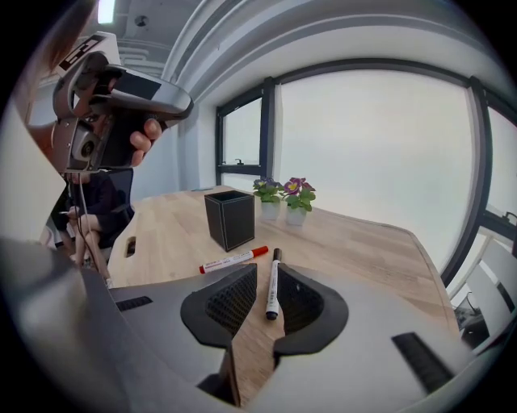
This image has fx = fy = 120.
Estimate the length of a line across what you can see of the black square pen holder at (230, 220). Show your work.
True size ≈ 14.8 cm
Edge pixels: (227, 190), (237, 247)
Size in pixels = √((237 - 227)² + (247 - 190)²) = 58 px
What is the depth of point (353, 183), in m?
0.707
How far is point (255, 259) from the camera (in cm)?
24.1
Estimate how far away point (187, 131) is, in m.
1.626
